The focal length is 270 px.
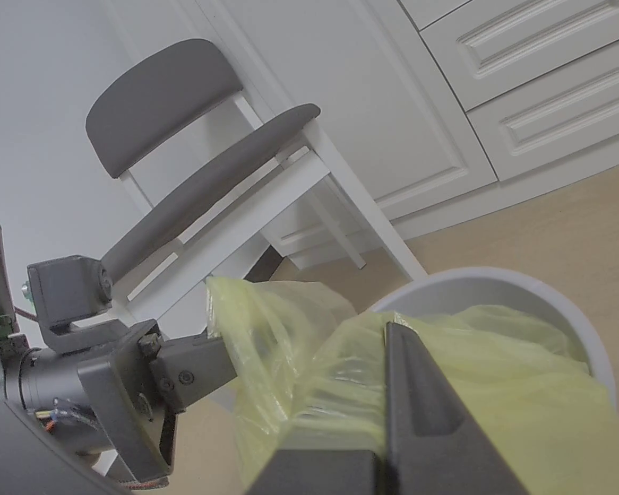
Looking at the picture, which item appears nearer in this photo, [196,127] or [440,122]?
[440,122]

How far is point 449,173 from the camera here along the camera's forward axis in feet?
1.769

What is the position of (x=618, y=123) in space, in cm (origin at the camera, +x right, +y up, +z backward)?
(57.7, 20.8, -27.2)

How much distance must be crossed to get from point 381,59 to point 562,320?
0.523m

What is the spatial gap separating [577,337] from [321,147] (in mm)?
323

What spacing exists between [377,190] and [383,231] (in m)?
0.314

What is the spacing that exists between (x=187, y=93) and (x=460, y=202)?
70.5cm

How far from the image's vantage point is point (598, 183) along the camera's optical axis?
13.89 inches

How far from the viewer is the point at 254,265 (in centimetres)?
122.5

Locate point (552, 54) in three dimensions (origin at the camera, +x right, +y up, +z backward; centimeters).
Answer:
(40.5, 31.7, -27.0)

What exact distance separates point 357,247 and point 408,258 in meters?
0.453

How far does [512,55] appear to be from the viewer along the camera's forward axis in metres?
0.312

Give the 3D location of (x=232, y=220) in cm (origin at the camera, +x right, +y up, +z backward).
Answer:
(-9.2, 3.0, -33.5)

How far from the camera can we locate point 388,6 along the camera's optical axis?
1.184ft

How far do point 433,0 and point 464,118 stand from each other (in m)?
0.236

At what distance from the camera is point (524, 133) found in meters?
0.396

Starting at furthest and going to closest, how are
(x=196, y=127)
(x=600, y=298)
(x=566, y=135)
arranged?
(x=196, y=127) > (x=566, y=135) > (x=600, y=298)

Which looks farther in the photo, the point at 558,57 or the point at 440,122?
the point at 440,122

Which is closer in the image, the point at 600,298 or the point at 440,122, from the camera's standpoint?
the point at 600,298

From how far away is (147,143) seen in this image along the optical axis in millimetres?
591

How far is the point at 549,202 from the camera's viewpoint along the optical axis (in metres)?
0.439

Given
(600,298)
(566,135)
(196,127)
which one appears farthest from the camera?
(196,127)

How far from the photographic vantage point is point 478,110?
41.4 cm
